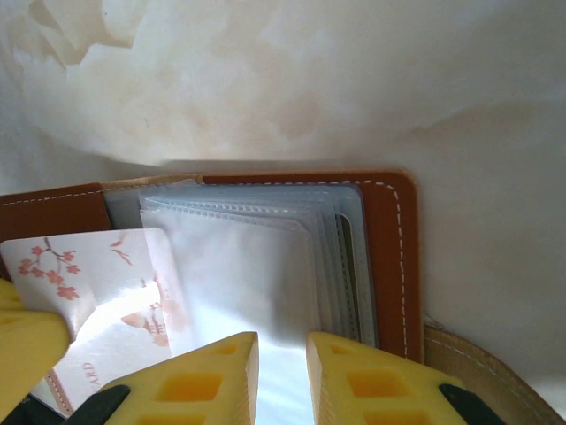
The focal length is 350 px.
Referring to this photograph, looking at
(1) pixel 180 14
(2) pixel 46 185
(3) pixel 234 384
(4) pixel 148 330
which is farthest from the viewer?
(2) pixel 46 185

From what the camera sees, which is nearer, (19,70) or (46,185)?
(19,70)

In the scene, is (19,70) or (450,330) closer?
(450,330)

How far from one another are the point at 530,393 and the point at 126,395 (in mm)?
85

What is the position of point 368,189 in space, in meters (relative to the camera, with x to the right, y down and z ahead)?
(0.018, -0.006, 0.075)

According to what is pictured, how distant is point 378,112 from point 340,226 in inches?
0.99

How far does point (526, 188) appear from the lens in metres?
0.064

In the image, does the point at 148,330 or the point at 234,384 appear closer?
the point at 234,384

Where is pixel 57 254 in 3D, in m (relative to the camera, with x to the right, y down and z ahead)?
(-0.069, 0.012, 0.105)

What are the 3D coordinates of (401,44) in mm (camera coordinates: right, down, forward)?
(22, -32, 65)

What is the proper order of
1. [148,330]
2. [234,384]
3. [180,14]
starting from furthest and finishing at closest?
[148,330]
[180,14]
[234,384]

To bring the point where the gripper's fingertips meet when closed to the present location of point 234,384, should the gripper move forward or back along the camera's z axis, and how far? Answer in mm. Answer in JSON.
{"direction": "back", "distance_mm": 30}

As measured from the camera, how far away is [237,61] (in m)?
0.082

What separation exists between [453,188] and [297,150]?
0.117ft

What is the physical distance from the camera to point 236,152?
3.68 inches

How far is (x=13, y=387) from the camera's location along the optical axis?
0.333 feet

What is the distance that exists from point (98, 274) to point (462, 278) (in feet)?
0.334

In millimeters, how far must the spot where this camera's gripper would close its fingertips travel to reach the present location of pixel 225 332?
22

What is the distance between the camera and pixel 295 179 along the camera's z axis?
0.278 ft

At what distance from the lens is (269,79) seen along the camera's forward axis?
8.0cm

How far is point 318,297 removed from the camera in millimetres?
85

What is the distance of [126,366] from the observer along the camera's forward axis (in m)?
0.123

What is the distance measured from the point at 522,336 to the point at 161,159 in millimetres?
106

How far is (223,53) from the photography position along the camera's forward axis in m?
0.083

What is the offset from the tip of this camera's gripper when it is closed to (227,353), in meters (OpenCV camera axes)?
(-0.013, -0.005, -0.016)

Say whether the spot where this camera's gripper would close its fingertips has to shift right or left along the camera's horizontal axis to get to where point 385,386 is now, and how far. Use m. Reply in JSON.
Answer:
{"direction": "right", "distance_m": 0.020}

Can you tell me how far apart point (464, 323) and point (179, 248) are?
7.7cm
